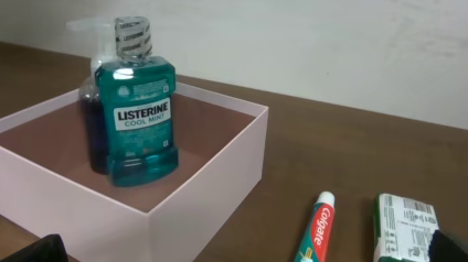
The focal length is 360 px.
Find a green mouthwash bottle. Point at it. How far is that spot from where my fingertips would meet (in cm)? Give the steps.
Where the fingertips would meet: at (238, 254), depth ≈ 9.5 cm
Green mouthwash bottle: at (136, 79), depth ≈ 33.4 cm
Forward = object depth - fingertip depth = 33.4 - 9.5 = 23.9 cm
Right of the fingertips ≈ -9.6 cm
Down from the fingertips ≈ -7.5 cm
Distance = √(forward² + right² + down²) = √(23.9² + (-9.6)² + (-7.5)²) = 26.8 cm
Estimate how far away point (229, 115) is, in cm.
39.0
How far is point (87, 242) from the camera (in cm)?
27.0
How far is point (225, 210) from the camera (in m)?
0.344
